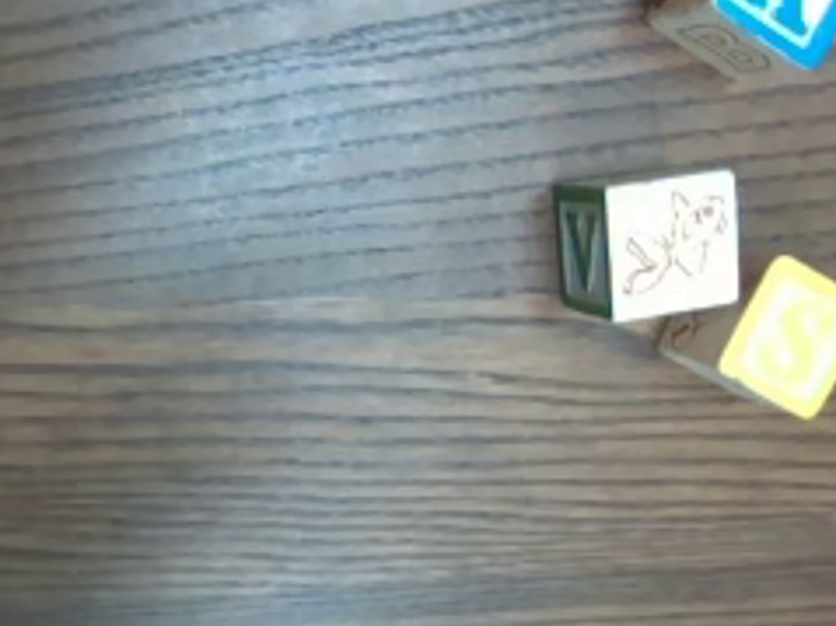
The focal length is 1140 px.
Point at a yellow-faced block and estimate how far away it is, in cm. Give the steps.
Location: (792, 337)
Opposite edges: (731, 389), (799, 259)
Span in pixels = sqrt((799 - 731)^2 + (389 - 259)^2) = 147 px
Real span: about 3.3 cm
Depth = focal length * real span / span in pixels = 1140 * 3.3 / 147 = 25.6 cm
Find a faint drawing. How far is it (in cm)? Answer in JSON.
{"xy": [669, 243], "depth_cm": 25.0}
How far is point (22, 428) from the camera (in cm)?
26.6
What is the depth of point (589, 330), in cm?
28.4
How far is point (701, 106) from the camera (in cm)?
27.3
